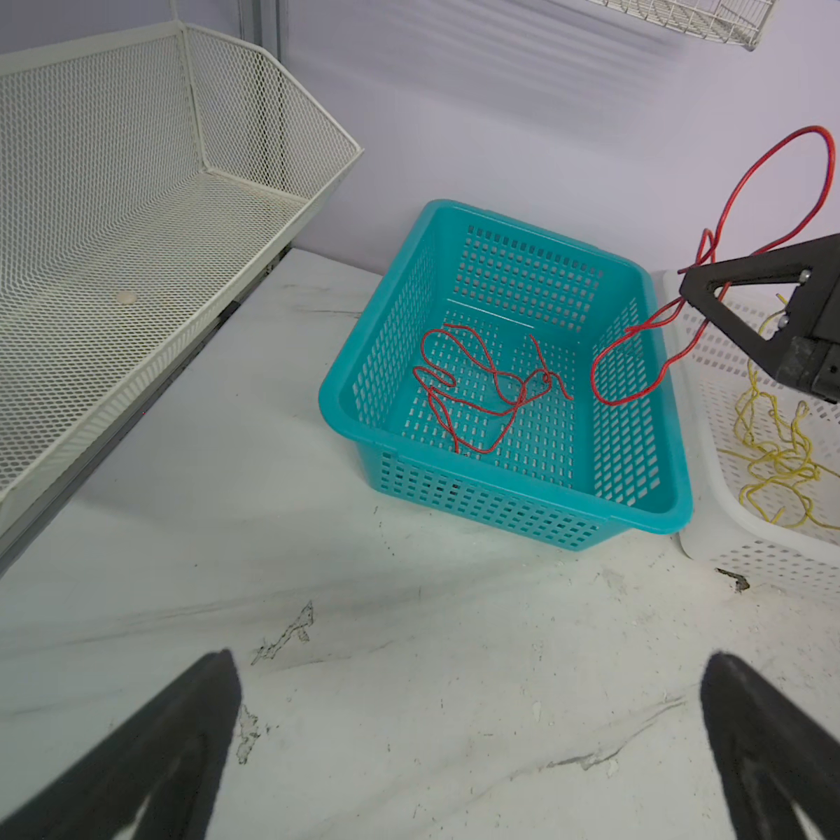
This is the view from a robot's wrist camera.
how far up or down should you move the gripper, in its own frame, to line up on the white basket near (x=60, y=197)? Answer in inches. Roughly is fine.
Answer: 3 in up
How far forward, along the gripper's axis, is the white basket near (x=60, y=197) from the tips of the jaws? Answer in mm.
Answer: 242 mm
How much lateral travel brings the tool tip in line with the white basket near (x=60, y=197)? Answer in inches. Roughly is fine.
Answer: 9 in left
